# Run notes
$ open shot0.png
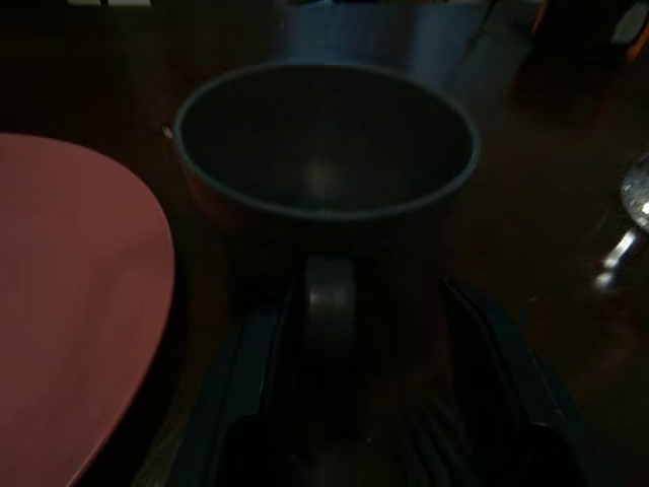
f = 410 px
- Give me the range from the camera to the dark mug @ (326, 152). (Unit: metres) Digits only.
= 0.174
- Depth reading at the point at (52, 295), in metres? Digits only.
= 0.155
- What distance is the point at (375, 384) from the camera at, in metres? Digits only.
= 0.137
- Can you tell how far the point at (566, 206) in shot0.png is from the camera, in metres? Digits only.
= 0.224
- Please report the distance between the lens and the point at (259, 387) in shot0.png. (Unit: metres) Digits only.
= 0.069
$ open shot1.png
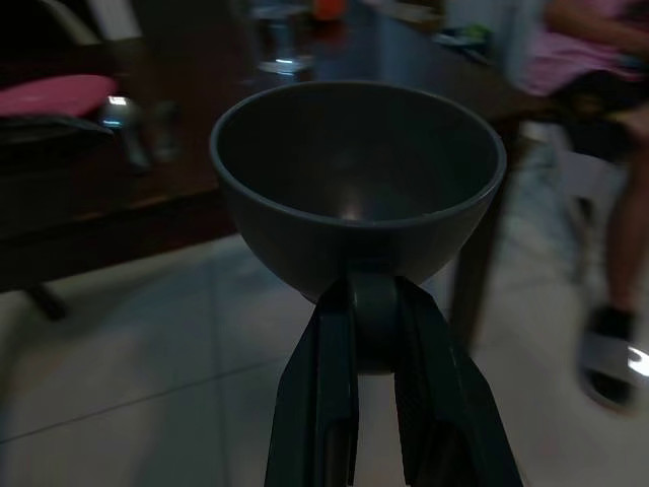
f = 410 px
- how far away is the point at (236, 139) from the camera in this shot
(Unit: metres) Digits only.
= 0.135
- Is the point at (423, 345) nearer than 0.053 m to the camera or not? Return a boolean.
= false
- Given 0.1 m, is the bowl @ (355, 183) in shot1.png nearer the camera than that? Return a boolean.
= false
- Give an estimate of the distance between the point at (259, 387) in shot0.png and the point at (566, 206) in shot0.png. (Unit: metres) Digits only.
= 0.214
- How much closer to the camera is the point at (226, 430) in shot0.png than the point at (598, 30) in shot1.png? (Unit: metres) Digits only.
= 0.903
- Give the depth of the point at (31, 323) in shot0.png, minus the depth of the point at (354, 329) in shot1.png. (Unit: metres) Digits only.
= 0.064
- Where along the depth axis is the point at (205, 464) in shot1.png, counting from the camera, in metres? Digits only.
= 0.821
